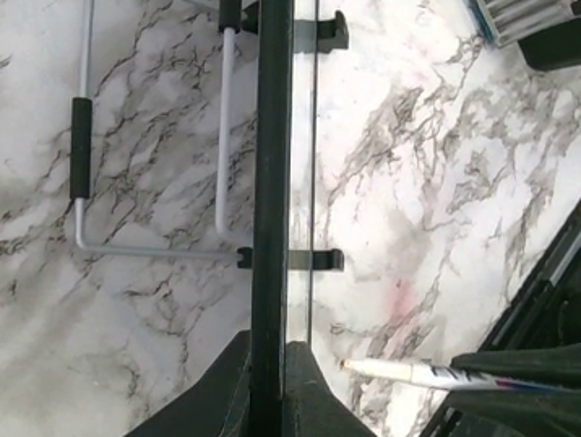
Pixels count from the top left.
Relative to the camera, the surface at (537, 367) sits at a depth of 252 mm.
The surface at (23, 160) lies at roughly 326 mm from the camera.
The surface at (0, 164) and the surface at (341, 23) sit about 236 mm from each other.
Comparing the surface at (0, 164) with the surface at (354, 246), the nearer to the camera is the surface at (0, 164).
